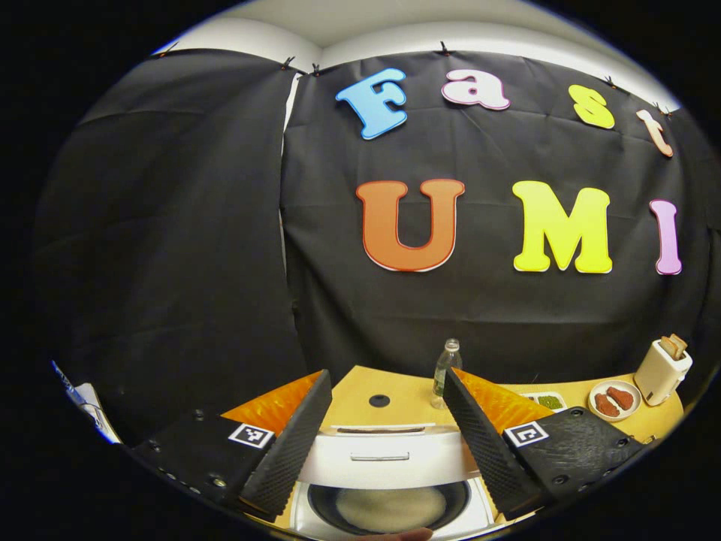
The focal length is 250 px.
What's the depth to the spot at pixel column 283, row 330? 81.3 cm
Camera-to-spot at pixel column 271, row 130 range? 68.0 cm
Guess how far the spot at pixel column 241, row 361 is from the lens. 69.5 cm
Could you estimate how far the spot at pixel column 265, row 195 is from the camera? 72.4 cm
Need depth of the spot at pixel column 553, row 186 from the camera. 48.0 cm
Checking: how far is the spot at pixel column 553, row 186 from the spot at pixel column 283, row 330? 102.8 cm
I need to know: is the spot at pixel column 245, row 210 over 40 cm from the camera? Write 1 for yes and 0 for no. 1
